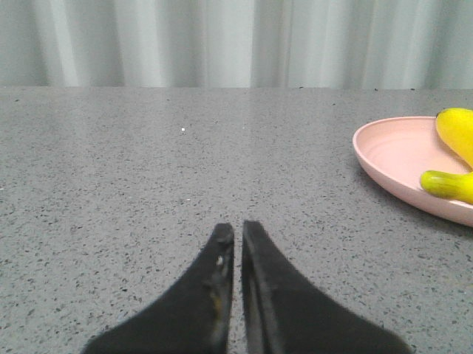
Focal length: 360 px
Question: Which side edge, left or right, could the banana at column 454, row 122 reach only after the longer sideways trip?
a) right b) left
Answer: b

Question: To drag the plate at column 397, row 147 toward the middle of the image, which side of it do you hold, right or left?
a) left b) right
Answer: a

Question: After a pan to centre the banana at column 454, row 122 that goes twice as far as needed, on which side of centre does the banana at column 454, row 122 end up, left or right?
a) left b) right
Answer: a

Question: Would turning the camera right swing it toward or away from the plate at column 397, row 147?
a) away from b) toward
Answer: b

